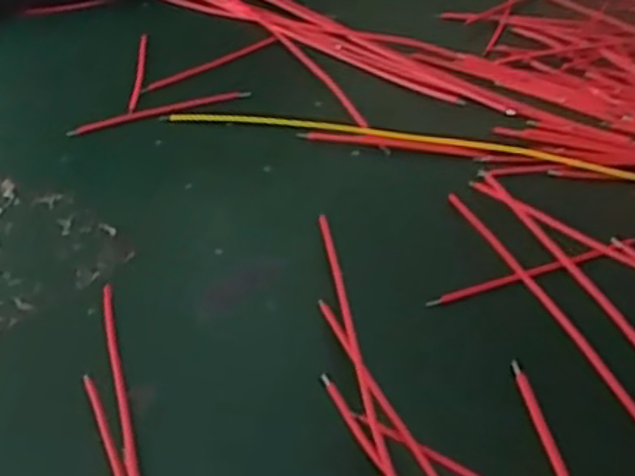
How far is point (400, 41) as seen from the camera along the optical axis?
0.845ft

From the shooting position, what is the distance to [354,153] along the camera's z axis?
0.224 meters

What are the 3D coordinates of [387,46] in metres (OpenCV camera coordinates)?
(0.020, -0.054, 0.258)

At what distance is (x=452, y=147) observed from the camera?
0.220 m

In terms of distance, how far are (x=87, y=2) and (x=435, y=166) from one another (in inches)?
5.55

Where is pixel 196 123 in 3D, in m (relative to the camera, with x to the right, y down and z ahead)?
(-0.031, -0.030, 0.236)

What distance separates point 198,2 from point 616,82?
0.450 ft

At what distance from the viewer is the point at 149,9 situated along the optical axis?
30.1 cm

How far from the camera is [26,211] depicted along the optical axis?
0.678ft

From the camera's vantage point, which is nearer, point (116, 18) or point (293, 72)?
point (293, 72)

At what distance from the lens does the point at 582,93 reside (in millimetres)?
238

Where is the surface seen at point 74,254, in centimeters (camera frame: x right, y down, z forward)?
(-5.2, 0.4, 19.4)

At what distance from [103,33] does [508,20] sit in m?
0.133

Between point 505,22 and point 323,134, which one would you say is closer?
point 323,134

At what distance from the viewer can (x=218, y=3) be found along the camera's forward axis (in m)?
0.294

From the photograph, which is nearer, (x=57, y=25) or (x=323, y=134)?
(x=323, y=134)

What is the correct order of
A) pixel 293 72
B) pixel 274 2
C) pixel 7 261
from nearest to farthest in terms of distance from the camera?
pixel 7 261 < pixel 293 72 < pixel 274 2

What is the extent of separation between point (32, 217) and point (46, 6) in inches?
4.59

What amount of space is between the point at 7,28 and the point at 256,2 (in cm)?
8.2

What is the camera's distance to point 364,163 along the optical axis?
22.6 centimetres

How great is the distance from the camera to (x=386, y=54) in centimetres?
25.6

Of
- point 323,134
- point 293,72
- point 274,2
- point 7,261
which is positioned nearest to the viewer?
point 7,261

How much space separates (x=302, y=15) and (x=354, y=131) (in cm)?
6.9
